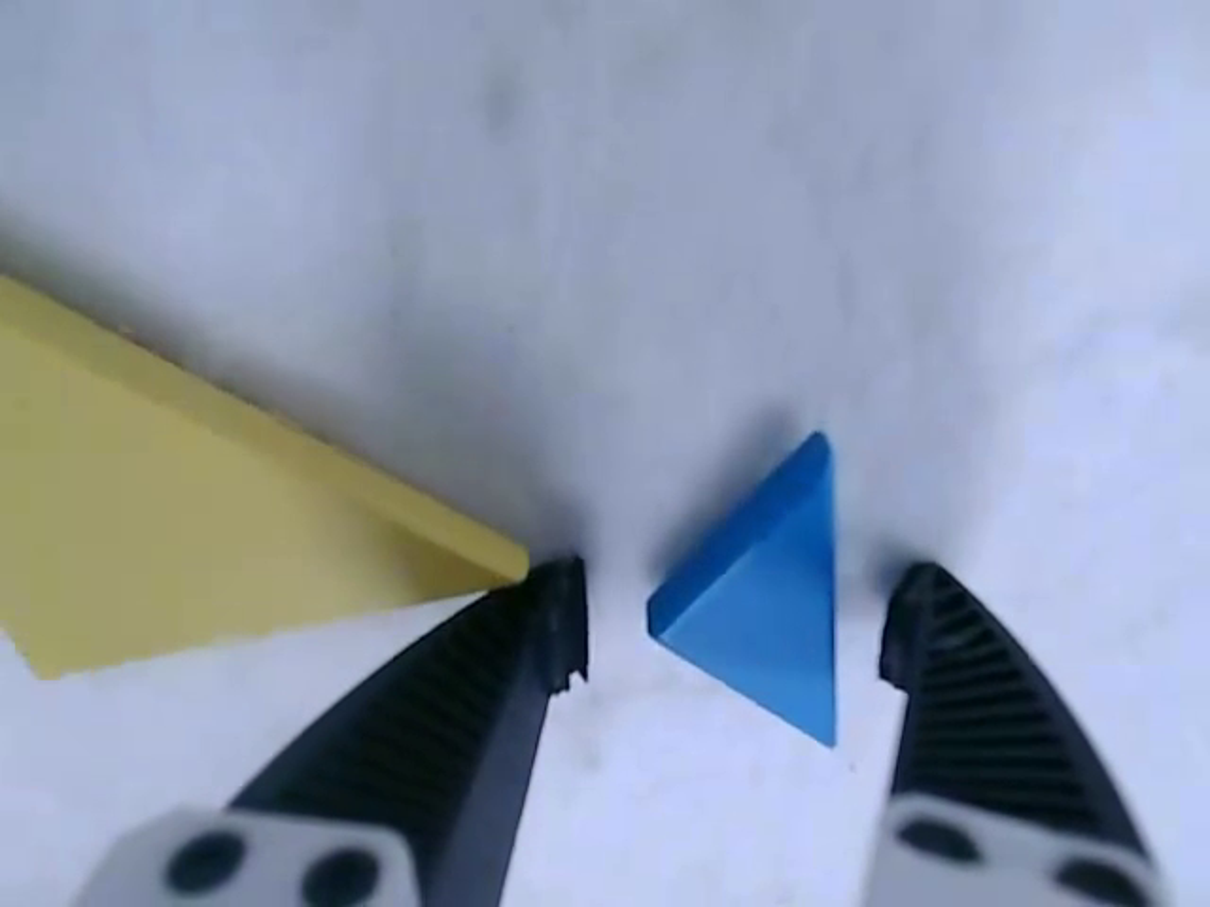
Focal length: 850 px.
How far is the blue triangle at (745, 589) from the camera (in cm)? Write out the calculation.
Actual span ≈ 2.7 cm
Edges: (654, 591), (834, 589)
Span in pixels = √((834 − 654)² + (591 − 589)²) = 180 px
Depth = focal length × actual span ÷ span in pixels = 850 × 2.7 ÷ 180 = 12.8 cm
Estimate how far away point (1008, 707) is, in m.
0.095
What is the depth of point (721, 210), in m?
0.107
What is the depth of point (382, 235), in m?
0.107
